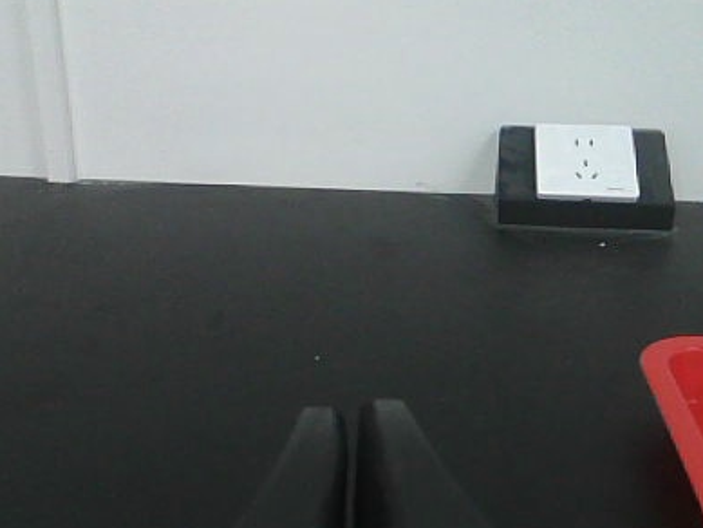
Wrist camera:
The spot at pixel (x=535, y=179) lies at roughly 0.779 meters from the camera.
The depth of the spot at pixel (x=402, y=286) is 0.655 meters.
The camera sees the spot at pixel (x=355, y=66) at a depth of 0.835 meters.
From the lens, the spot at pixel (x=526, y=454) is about 0.453 meters away.
